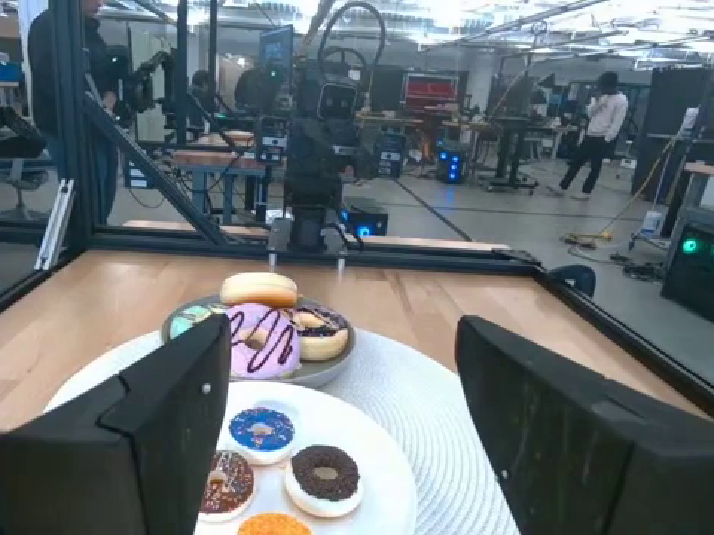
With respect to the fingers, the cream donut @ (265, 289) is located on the left.
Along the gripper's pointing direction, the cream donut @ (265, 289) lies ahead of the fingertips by 361 millimeters.
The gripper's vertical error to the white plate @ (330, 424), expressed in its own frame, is 190 millimeters down.
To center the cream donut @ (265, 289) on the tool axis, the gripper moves 38 millimeters left and 144 millimeters down.
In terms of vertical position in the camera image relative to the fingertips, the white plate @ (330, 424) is further down.
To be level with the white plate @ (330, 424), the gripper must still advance 208 millimeters.
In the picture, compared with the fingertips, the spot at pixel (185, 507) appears lower.
